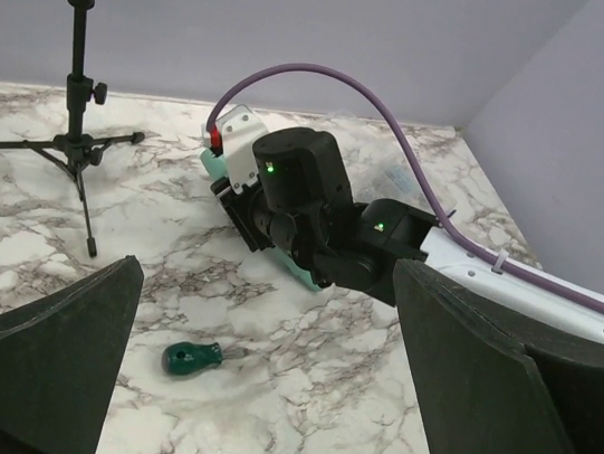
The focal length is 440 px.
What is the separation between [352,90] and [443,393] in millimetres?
741

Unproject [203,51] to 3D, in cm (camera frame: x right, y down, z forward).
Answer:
(-14.4, -25.6, 62.9)

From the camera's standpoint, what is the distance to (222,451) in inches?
17.10

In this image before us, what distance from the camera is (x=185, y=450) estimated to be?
0.42m

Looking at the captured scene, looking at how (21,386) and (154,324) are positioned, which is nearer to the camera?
(21,386)

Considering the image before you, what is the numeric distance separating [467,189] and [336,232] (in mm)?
578

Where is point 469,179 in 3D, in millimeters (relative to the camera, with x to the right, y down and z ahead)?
(340, -97, 895)

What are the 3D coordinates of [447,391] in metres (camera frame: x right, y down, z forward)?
(0.035, 0.040, 0.108)

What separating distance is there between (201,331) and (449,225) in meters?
0.29

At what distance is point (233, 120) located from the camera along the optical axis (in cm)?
43.5

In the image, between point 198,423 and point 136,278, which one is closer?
point 136,278

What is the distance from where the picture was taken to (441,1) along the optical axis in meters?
0.68

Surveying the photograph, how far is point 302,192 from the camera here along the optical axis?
0.37m

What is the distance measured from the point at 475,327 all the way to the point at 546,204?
0.89m

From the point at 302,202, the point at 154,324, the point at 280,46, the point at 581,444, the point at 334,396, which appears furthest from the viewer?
the point at 280,46

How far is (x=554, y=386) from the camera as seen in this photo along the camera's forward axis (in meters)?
0.07

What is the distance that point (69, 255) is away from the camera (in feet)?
1.56

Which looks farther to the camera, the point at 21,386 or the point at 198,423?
the point at 198,423

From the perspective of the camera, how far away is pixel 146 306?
480mm

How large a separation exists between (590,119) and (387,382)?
60.7 centimetres

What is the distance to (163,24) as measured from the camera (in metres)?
0.57

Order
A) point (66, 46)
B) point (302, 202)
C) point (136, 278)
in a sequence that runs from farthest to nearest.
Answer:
point (66, 46)
point (302, 202)
point (136, 278)

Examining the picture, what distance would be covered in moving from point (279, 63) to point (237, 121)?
298mm
